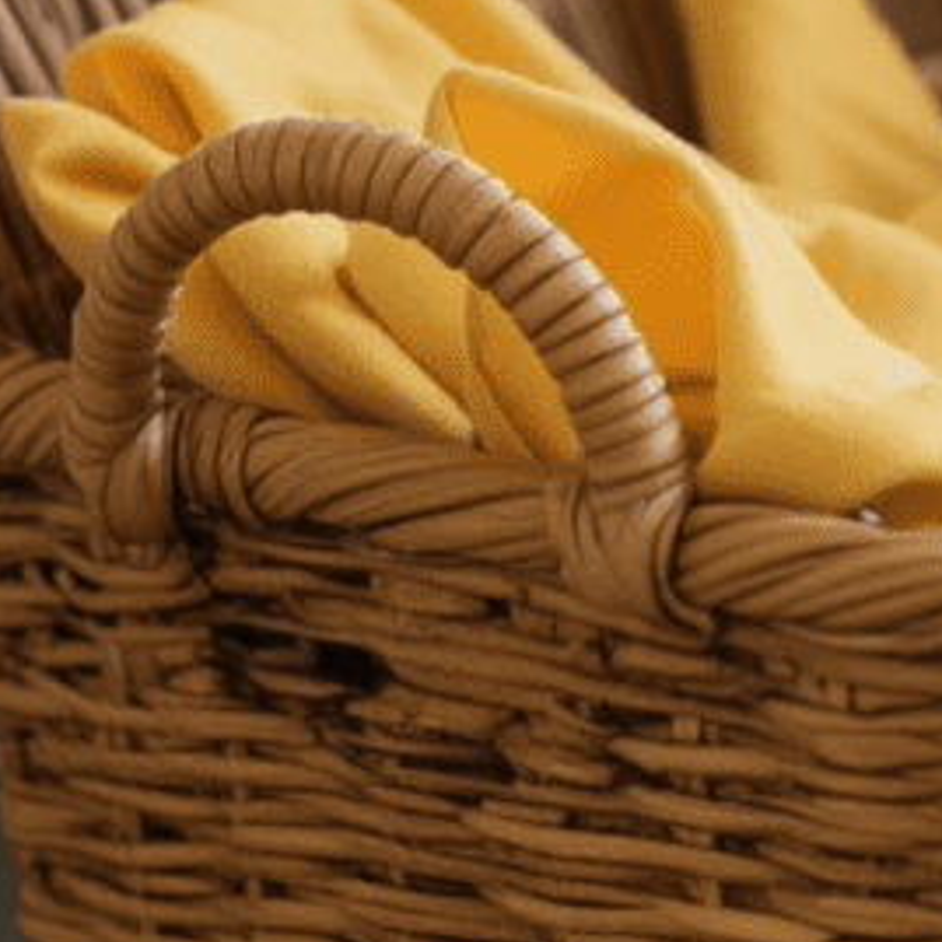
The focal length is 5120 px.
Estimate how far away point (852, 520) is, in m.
0.964
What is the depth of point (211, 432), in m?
1.031
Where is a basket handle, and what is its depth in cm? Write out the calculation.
Position in the image: (449, 225)
Opposite edges: (99, 260), (670, 411)
Size in the image = √((670 − 99)² + (411 − 260)²) = 591 px
Physical size ≈ 11.2 cm
Depth = focal length × physical size / size in the image = 5120 × 11.2 / 591 = 97.0 cm
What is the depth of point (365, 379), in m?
1.031
